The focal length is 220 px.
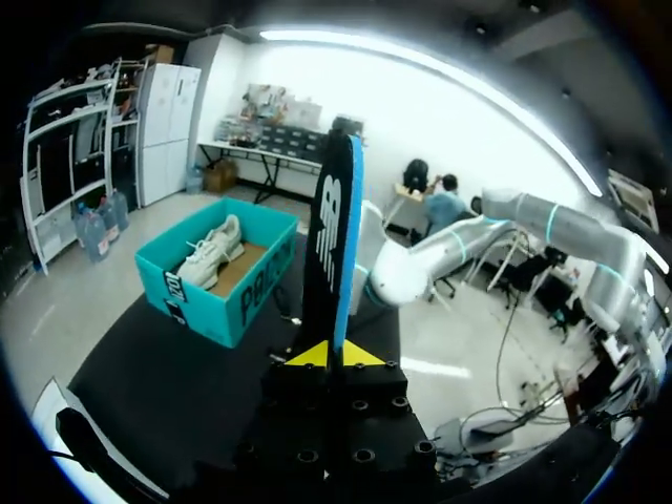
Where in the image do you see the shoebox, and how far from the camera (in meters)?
[253,289], 0.453 meters

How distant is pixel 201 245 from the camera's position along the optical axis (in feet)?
1.742

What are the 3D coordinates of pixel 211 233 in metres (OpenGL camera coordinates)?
(-0.363, 0.071, -0.562)

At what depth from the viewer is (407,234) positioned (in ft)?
10.437

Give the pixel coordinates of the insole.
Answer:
[334, 242]

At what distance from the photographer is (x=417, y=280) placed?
0.364m

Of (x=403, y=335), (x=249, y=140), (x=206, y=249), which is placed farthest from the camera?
(x=249, y=140)

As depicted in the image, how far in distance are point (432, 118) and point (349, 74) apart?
125.4 cm

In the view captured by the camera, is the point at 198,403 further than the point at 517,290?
No

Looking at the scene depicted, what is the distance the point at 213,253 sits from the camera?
1.741ft

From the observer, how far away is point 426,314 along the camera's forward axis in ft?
6.257

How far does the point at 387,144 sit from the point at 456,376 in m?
2.737

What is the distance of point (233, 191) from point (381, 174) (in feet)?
7.209

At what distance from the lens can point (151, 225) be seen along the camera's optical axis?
1820mm

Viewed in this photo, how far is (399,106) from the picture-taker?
2.320 meters

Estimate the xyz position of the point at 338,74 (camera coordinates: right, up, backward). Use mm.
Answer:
(11, 2477, -2219)

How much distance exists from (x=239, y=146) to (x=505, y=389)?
4084 mm

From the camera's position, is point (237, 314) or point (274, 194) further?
point (274, 194)

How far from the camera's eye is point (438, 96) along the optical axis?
2.120 metres
